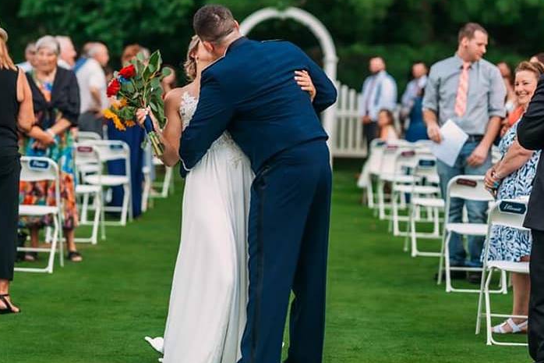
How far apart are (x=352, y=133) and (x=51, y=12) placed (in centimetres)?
633

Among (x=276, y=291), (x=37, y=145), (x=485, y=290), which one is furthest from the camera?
(x=37, y=145)

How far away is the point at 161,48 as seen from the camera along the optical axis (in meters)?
30.4

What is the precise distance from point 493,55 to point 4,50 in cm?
1766

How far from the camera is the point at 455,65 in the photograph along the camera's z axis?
12.6m

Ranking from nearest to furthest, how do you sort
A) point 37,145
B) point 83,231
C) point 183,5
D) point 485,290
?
1. point 485,290
2. point 37,145
3. point 83,231
4. point 183,5

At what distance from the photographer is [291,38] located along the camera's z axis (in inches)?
1203

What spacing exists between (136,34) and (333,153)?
4.49 metres

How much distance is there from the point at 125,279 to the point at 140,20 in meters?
16.5

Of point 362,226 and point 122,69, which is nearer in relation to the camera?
point 122,69

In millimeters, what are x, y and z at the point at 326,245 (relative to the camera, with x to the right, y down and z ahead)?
(292, 344, 7884)

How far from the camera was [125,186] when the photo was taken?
16.6m

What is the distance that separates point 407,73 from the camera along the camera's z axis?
88.7 feet

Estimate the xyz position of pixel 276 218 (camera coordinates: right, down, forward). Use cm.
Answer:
(2, 19, 759)

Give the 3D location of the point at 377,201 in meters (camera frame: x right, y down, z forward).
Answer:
(1.50, 0.28, 20.87)

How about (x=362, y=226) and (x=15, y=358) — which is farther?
(x=362, y=226)

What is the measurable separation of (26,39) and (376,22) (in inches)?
302

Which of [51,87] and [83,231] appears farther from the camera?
[83,231]

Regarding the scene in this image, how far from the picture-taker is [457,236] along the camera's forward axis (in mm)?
12828

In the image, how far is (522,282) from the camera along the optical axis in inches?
393

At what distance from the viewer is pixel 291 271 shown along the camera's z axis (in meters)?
7.65

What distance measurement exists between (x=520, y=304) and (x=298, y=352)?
259 cm

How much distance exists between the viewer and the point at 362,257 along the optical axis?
47.3 ft
